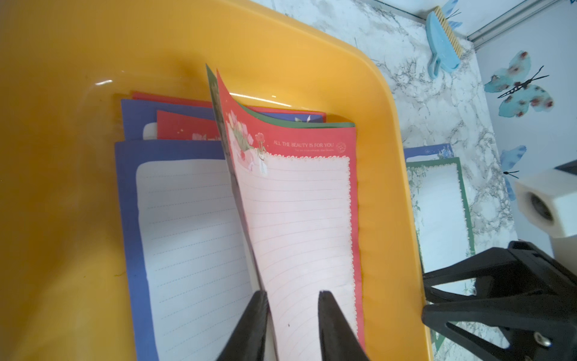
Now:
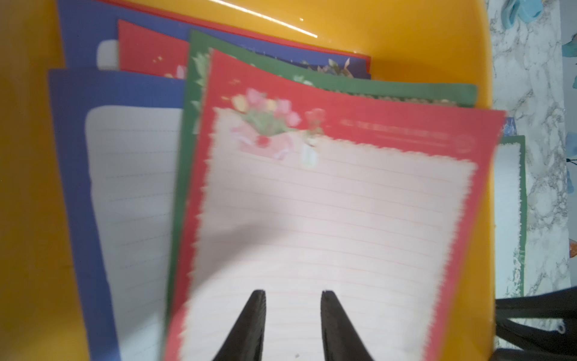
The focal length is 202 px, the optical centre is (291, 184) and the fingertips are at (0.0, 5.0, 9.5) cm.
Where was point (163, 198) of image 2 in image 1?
[184, 220]
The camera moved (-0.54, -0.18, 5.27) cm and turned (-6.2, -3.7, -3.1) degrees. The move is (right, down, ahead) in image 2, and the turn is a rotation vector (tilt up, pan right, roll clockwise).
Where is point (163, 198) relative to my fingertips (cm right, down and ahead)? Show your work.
Match in image 1: (184, 220)
Lens distortion: small
With the camera's turn undone = (184, 220) rotated by (6.2, 3.7, 3.1) degrees = (200, 192)
Disparity in x = 200 - 163 = 37 px
Pixels from centre = 200 - 291 = -91 px
Depth = (focal length * move right - pixels from centre * move ahead) / disparity = (202 * (-0.54) - (-91) * 5.27) / 37 = (-109.08 - (-479.57)) / 37 = 370.49 / 37 = 10.0 cm
Right of the camera = (x - centre x) * depth / focal length = (163 - 291) * 10.0 / 202 = -6.3 cm
Down from the camera = (y - centre y) * depth / focal length = (198 - 184) * 10.0 / 202 = 0.7 cm
From the fingertips = (right, down, depth) - fingertips = (-6.3, 0.7, 10.0) - (0.0, 5.0, 9.5) = (-6.3, -4.3, 0.5) cm
Would closing now pinch that exact spot? no
